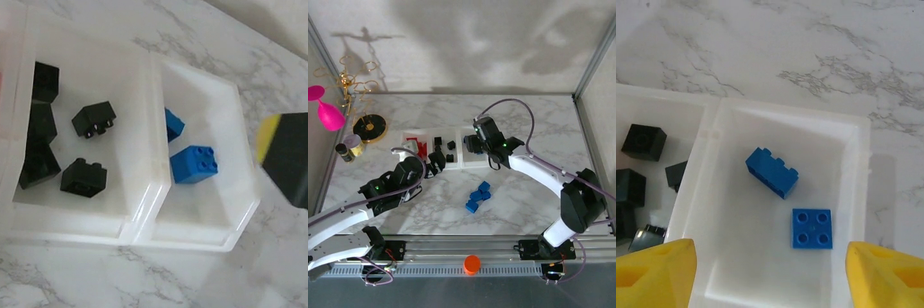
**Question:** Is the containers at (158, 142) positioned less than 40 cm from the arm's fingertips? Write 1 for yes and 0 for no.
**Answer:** 1

